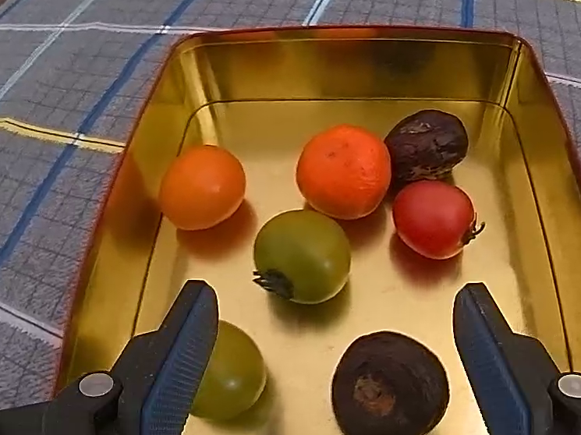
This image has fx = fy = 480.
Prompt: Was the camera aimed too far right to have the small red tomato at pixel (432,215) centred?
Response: no

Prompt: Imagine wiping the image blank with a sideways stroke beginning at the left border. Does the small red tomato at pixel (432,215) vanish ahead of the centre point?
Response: no

